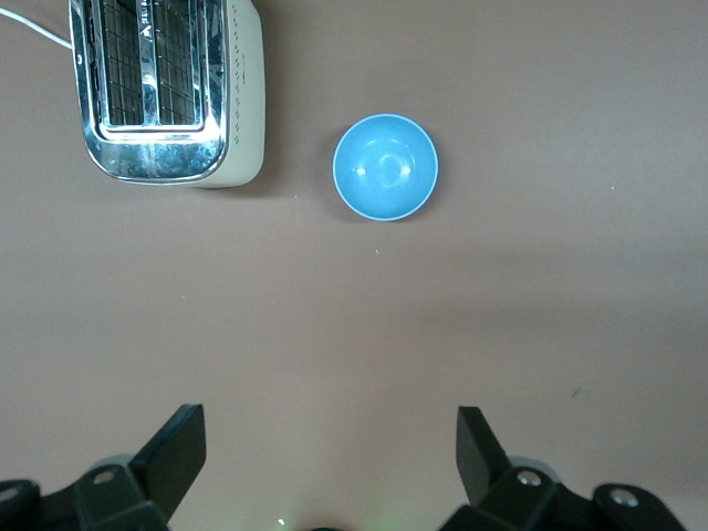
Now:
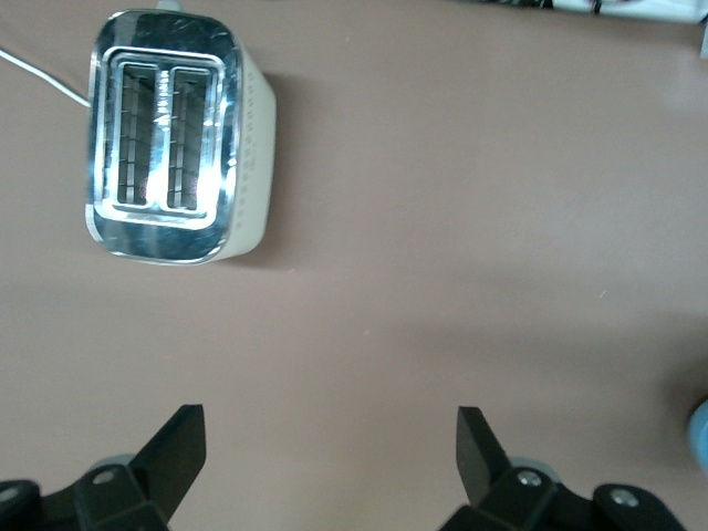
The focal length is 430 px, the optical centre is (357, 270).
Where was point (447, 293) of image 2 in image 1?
[452, 203]
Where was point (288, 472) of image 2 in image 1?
[311, 396]
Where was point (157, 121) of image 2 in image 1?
[141, 33]
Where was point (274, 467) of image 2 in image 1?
[298, 392]
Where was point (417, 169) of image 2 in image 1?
[411, 78]
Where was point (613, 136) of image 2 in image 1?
[612, 21]
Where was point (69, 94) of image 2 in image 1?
[51, 38]
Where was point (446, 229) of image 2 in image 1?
[446, 138]
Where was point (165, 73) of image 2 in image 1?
out of view
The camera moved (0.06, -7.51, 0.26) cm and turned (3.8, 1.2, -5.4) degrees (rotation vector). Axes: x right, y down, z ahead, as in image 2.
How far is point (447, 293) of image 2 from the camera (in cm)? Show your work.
Same point in image 1: (452, 203)
Lens distortion: small
Corrected for the turn = (452, 203) rotated by (-3.8, -1.2, 5.4) degrees = (446, 241)
Shift in y = 241 - 293 = -52 px
Pixels from centre = 241 - 270 = -29 px
Depth = (focal length × move down - pixels from centre × move ahead) / shift = (430 × (-7.51) - (-29) × 0.26) / (-52) = (-3229.3 - (-7.54)) / (-52) = -3221.76 / (-52) = 62.0 cm
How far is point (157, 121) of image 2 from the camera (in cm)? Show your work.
Same point in image 1: (141, 33)
Lens distortion: small
Corrected for the turn = (141, 33) rotated by (-3.8, -1.2, 5.4) degrees = (159, 48)
Shift in y = 48 - 121 = -73 px
Pixels from centre = 48 - 270 = -222 px
Depth = (focal length × move down - pixels from centre × move ahead) / shift = (430 × (-7.51) - (-222) × 0.26) / (-73) = (-3229.3 - (-57.72)) / (-73) = -3171.58 / (-73) = 43.4 cm
